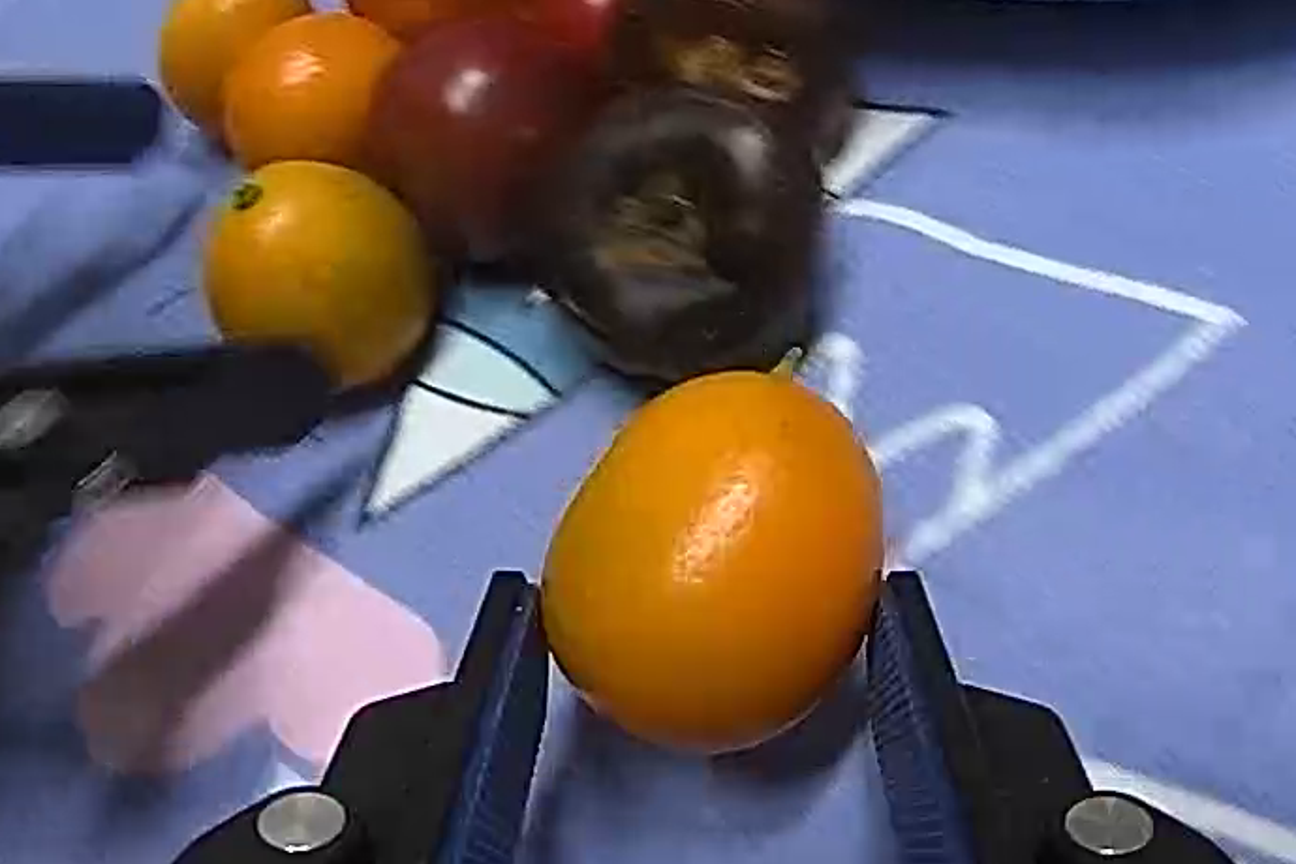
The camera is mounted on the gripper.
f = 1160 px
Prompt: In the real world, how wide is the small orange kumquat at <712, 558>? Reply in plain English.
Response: The width of the small orange kumquat at <712, 558> is 3.3 centimeters.

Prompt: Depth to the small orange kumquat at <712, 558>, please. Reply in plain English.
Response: The small orange kumquat at <712, 558> is at a depth of 10.7 centimeters.

